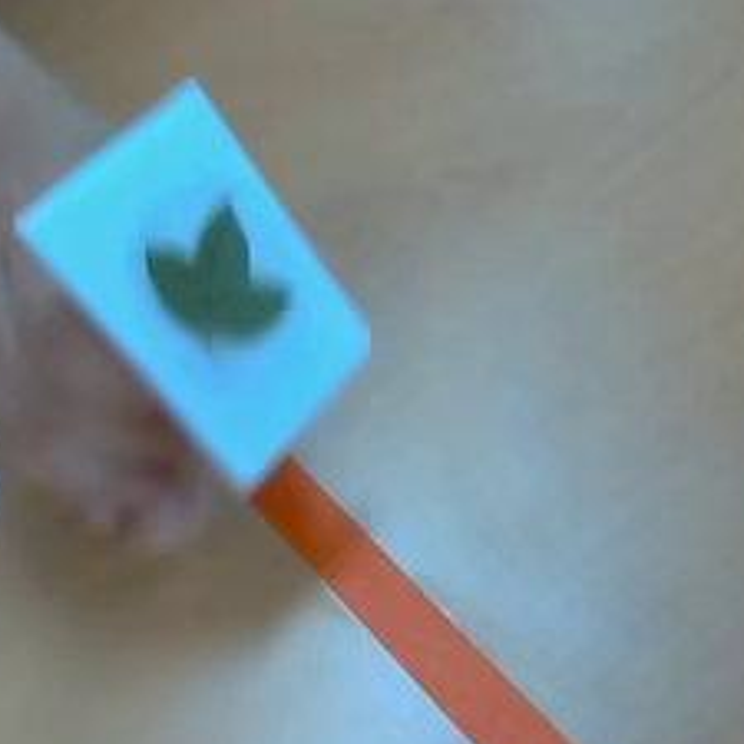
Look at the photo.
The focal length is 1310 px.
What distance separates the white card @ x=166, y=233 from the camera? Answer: 13.0 inches.
